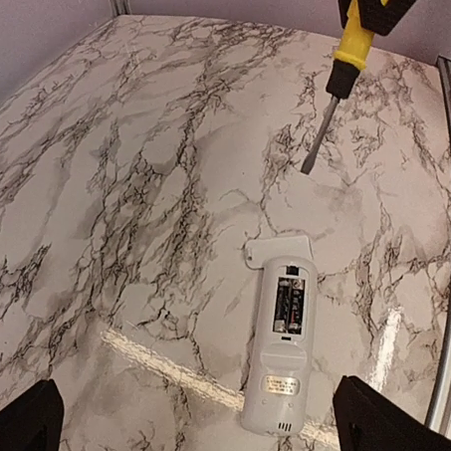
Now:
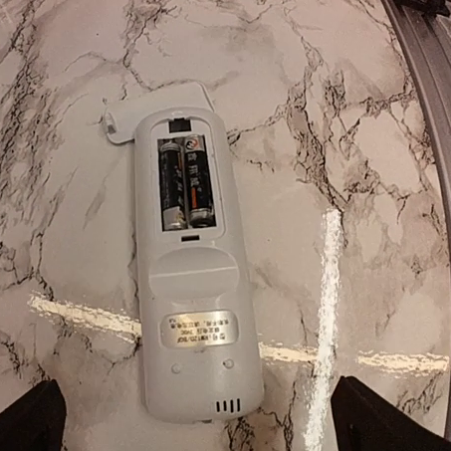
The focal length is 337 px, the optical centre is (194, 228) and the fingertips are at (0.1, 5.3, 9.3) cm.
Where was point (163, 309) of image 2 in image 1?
[264, 371]
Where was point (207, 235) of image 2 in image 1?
[295, 338]
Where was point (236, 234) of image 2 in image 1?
[310, 340]
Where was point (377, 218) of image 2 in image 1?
[394, 343]
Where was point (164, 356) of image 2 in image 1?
[259, 394]
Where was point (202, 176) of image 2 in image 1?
[299, 305]
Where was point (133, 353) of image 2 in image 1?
[239, 391]
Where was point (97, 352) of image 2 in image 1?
[218, 387]
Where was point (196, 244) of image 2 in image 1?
[288, 342]
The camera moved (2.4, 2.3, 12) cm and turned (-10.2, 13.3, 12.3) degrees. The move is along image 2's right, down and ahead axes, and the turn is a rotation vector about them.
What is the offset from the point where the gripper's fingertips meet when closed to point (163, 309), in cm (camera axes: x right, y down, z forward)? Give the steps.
Same point in image 1: (264, 371)
Lens distortion: too large to triangulate
Estimated depth ≈ 11.9 cm
Right of the camera = (x − centre x) × depth / focal length = (163 − 194) × 11.9 / 337 = -1.1 cm
Down from the camera = (y − centre y) × depth / focal length = (309 − 228) × 11.9 / 337 = 2.9 cm
Offset = (right, down, depth) − fingertips = (-1.1, 2.9, 11.9) − (0.1, 5.3, 9.3) = (-1.2, -2.4, 2.6) cm
Between the fingers? no
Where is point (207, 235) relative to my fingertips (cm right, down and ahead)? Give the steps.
Same point in image 1: (295, 338)
Lens distortion: too large to triangulate
Estimated depth ≈ 12.9 cm
Right of the camera = (x − centre x) × depth / focal length = (207 − 194) × 12.9 / 337 = 0.5 cm
Down from the camera = (y − centre y) × depth / focal length = (235 − 228) × 12.9 / 337 = 0.3 cm
Offset = (right, down, depth) − fingertips = (0.5, 0.3, 12.9) − (0.1, 5.3, 9.3) = (0.4, -5.0, 3.6) cm
Between the fingers? no
